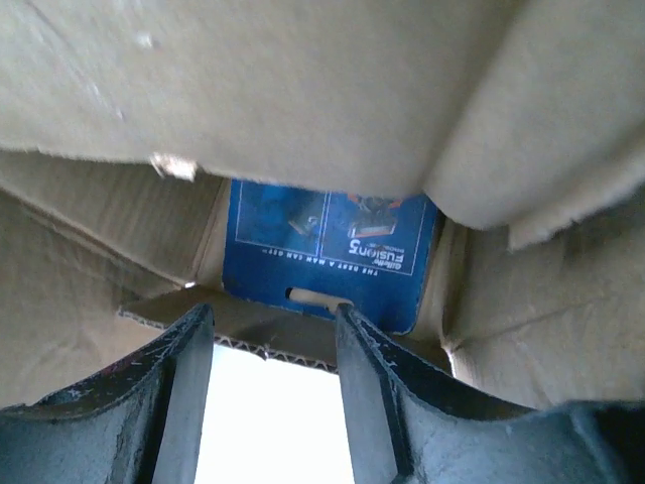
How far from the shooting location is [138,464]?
3.14 inches

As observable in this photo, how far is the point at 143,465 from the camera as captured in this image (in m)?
0.084

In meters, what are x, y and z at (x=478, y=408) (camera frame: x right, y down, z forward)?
(0.026, 0.028, 0.074)

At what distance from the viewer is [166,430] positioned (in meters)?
0.096

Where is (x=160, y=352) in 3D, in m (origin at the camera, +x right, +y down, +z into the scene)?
(-0.038, 0.026, 0.100)

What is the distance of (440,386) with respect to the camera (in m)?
0.084

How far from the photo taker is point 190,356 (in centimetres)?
11.5

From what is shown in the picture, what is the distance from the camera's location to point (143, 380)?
82 millimetres

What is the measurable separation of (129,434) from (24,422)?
0.110 ft

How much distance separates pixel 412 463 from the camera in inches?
3.16

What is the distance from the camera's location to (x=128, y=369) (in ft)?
0.289

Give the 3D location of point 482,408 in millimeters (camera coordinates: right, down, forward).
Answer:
(26, 28, 74)

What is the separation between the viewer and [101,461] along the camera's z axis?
0.063 m

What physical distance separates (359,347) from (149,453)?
2.22 inches
